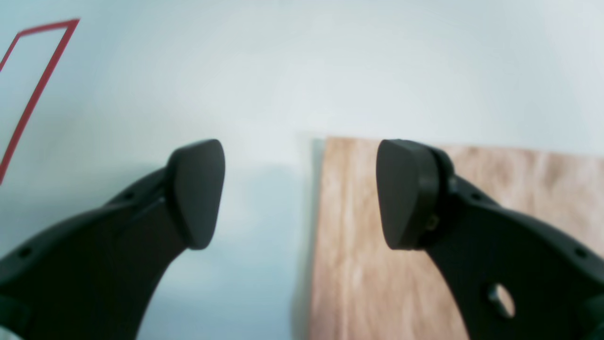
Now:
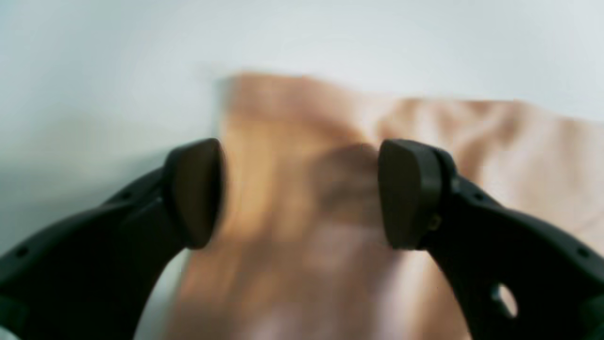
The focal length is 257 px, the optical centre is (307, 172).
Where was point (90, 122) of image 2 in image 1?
[247, 178]
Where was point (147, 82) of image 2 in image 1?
[281, 148]
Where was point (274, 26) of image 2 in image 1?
[367, 101]
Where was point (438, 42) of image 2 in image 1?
[500, 105]
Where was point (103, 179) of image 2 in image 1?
[261, 219]
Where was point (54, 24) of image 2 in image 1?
[210, 107]
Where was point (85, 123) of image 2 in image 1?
[243, 179]
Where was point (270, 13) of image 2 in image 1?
[363, 91]
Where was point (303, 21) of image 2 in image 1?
[389, 96]
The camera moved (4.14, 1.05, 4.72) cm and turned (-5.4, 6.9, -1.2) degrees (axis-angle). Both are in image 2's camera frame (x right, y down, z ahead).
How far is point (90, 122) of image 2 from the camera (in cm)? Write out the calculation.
In image 1: (247, 178)
Lens distortion: small
Without the rotation = (247, 178) rotated by (5.4, -6.9, 1.2) degrees = (213, 152)
Shift in x = 213 - 90 = 123 px
Pixels from centre = 213 - 307 = -94 px
Depth = (focal length * move right - pixels from centre * move ahead) / shift = (257 * 4.14 - (-94) * 4.72) / 123 = (1063.98 - (-443.68)) / 123 = 1507.66 / 123 = 12.3 cm
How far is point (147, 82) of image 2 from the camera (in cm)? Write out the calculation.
In image 1: (281, 148)
Lens distortion: small
Without the rotation = (281, 148) rotated by (5.4, -6.9, 1.2) degrees = (249, 122)
Shift in x = 249 - 147 = 102 px
Pixels from centre = 249 - 307 = -58 px
Depth = (focal length * move right - pixels from centre * move ahead) / shift = (257 * 4.14 - (-58) * 4.72) / 102 = (1063.98 - (-273.76)) / 102 = 1337.74 / 102 = 13.1 cm
